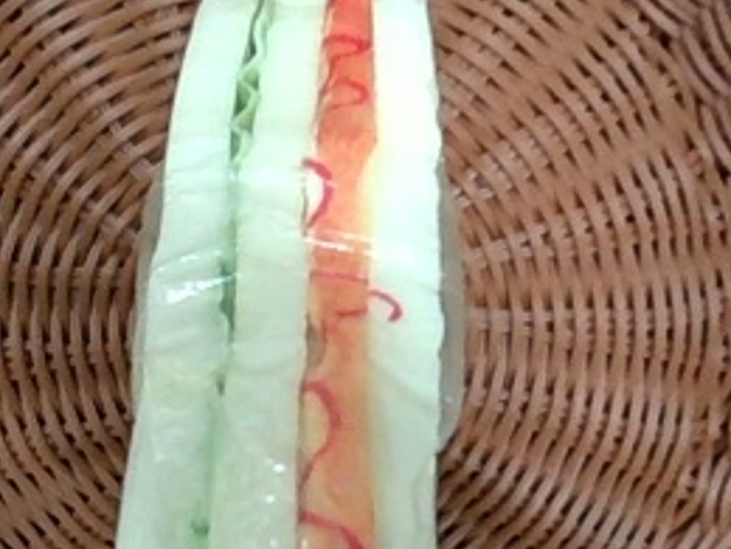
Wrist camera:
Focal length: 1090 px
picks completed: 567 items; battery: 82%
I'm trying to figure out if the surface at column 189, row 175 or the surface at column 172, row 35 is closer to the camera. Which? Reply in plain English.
That's the surface at column 189, row 175.
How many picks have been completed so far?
567 items
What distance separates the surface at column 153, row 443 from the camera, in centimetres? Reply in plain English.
The depth is 16.3cm.
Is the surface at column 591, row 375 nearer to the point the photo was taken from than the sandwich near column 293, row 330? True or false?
false
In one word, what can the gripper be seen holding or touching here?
Nothing
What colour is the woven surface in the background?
Brown
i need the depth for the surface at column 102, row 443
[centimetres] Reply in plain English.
Around 26.7cm.
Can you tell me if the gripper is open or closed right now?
The gripper isn't in view, so I can't tell whether it is open or closed.
